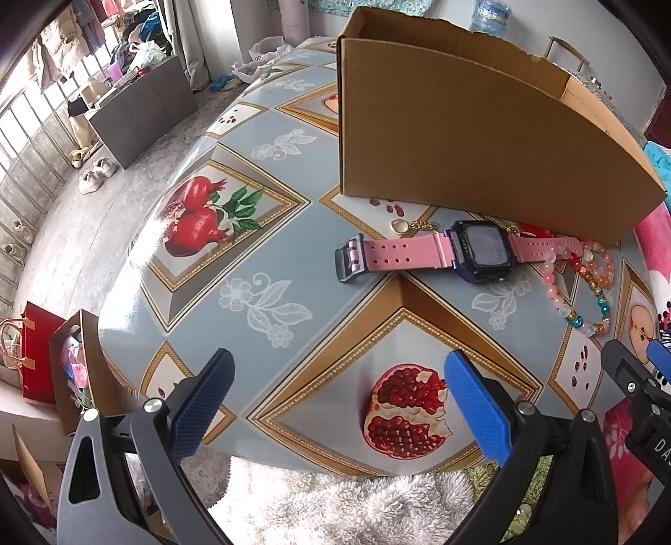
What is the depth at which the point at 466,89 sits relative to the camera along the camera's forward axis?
8.4 centimetres

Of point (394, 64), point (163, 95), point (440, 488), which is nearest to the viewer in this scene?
point (394, 64)

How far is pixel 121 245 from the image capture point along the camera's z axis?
2.401ft

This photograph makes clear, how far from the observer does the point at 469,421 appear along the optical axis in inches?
3.14

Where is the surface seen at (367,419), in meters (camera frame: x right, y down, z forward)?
(0.017, 0.074, 0.124)

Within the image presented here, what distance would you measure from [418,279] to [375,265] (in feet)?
0.097

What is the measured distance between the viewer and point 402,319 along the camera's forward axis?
142 mm

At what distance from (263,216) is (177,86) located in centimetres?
138.5

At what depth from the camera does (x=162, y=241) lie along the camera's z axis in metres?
0.168

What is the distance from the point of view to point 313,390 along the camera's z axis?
0.129m

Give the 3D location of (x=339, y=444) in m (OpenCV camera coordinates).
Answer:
(0.002, 0.089, 0.122)

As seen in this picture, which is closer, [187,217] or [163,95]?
[187,217]

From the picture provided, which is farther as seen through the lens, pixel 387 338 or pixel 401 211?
pixel 401 211

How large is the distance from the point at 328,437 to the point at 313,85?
0.356 m

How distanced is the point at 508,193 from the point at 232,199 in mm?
202

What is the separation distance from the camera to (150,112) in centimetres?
81.4

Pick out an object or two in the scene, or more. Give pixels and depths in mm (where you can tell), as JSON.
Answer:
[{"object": "gold chain", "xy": [413, 227]}, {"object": "table", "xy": [269, 268], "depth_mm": 156}, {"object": "pink-strapped watch", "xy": [436, 252], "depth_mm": 146}, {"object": "open cardboard box", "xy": [482, 138], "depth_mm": 108}, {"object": "large multicoloured bead bracelet", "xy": [583, 302]}]

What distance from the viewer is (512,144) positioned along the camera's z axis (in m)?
0.104
